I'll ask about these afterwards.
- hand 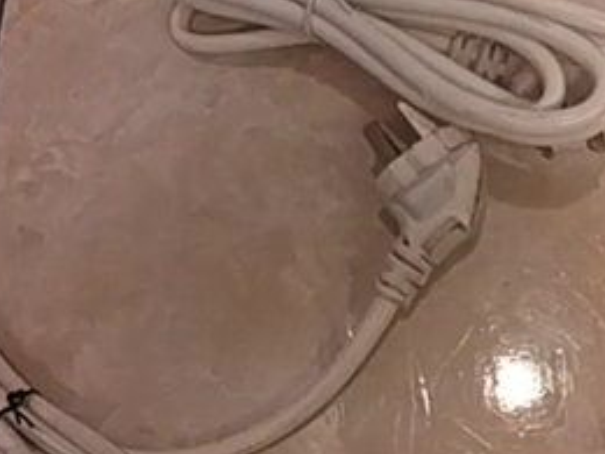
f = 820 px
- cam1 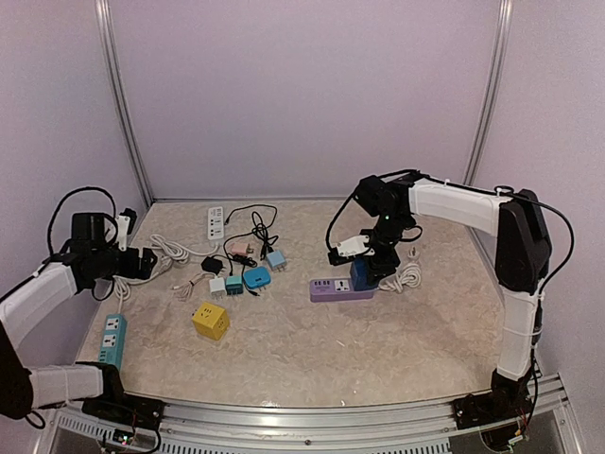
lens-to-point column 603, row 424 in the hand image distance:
8.9 in.
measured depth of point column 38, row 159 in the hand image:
11.8 in.
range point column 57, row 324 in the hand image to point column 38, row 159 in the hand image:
2.5 in.
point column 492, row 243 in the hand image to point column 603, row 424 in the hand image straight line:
2.6 in.
